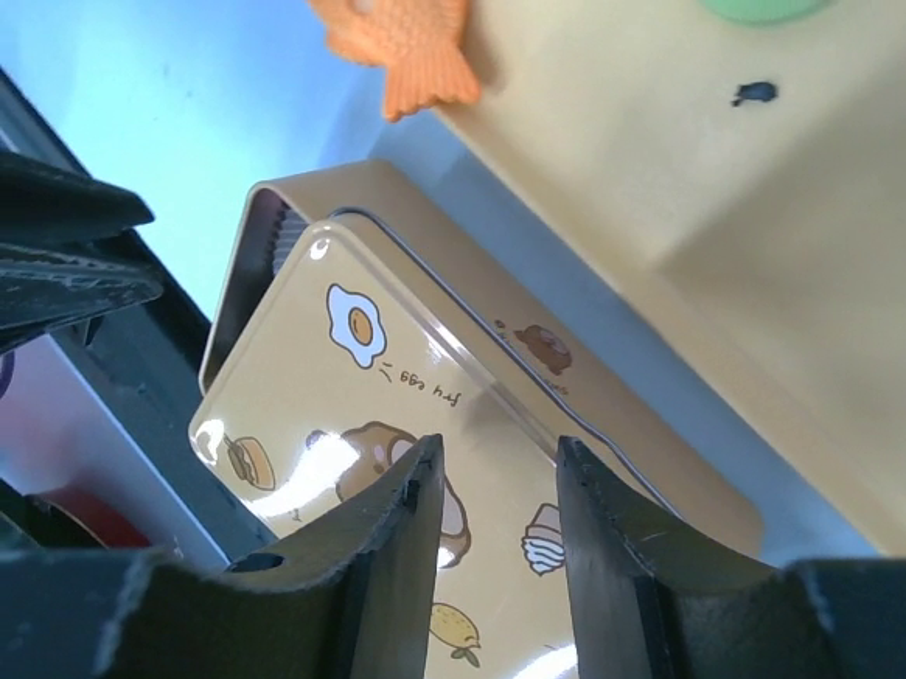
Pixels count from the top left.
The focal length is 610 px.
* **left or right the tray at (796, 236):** right
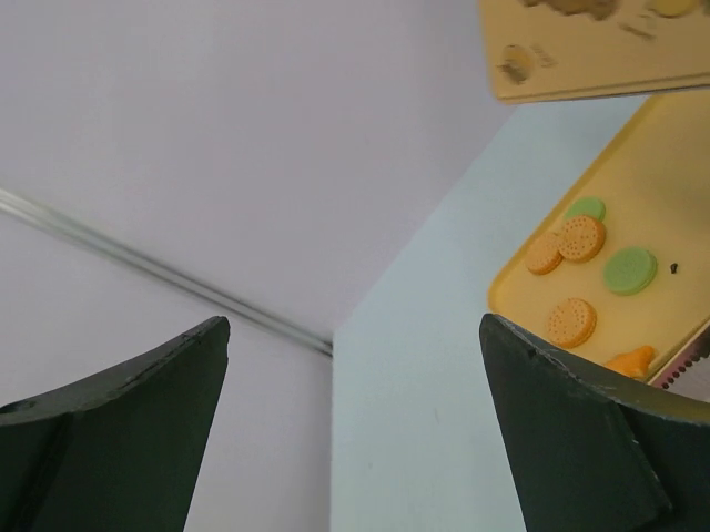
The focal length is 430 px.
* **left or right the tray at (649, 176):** right
